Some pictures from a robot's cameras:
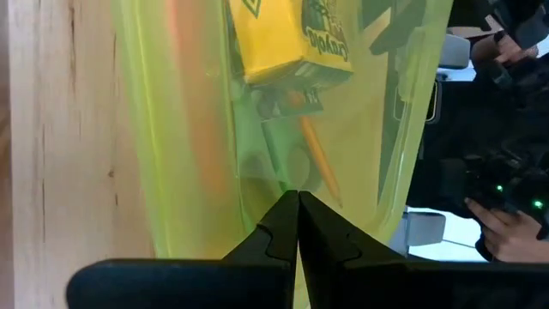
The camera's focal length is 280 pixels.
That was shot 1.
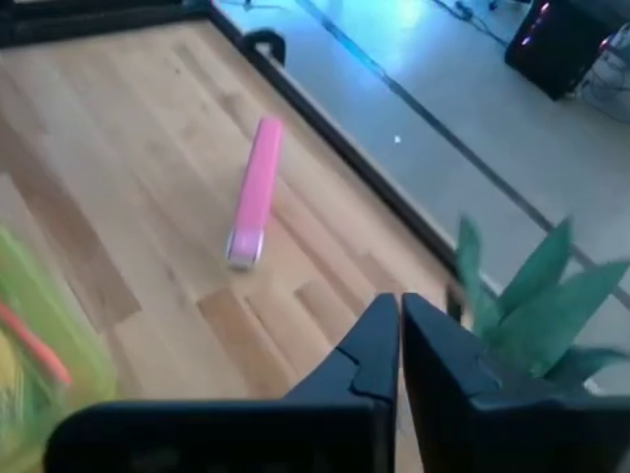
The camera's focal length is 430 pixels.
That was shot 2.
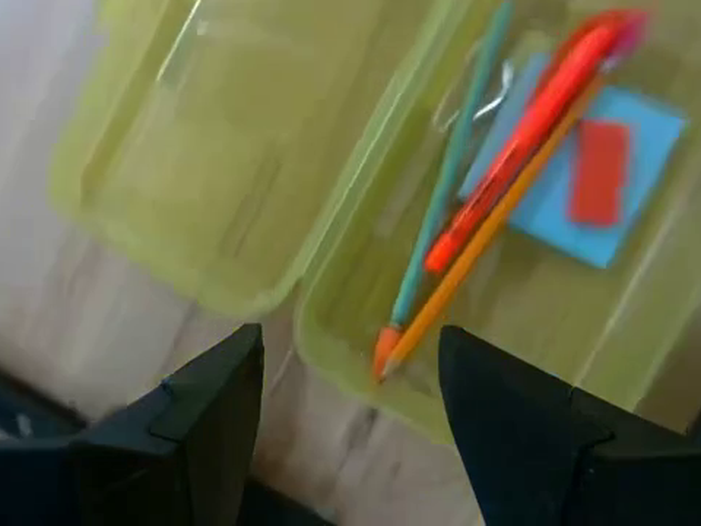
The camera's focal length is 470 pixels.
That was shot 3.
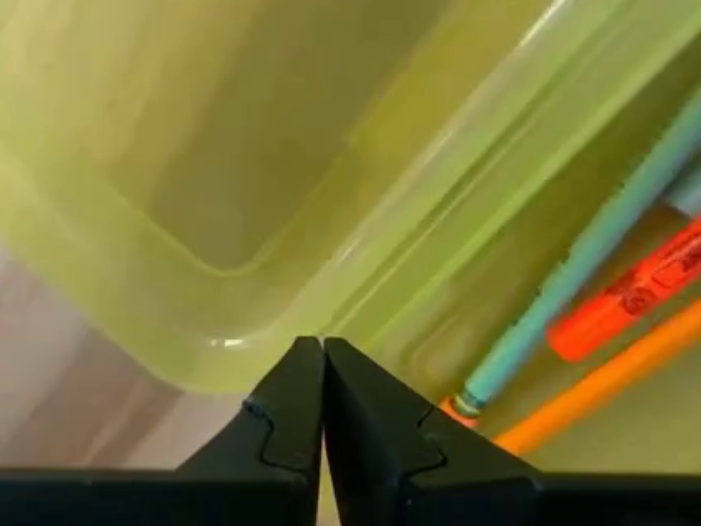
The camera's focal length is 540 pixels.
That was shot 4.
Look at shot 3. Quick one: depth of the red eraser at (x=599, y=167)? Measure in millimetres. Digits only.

232

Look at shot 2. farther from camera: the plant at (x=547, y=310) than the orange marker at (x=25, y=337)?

No.

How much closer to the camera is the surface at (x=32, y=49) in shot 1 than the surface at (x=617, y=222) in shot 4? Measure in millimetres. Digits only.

34

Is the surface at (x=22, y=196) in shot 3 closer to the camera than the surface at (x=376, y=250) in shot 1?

No.

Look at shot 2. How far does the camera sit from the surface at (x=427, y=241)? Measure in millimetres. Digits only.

564

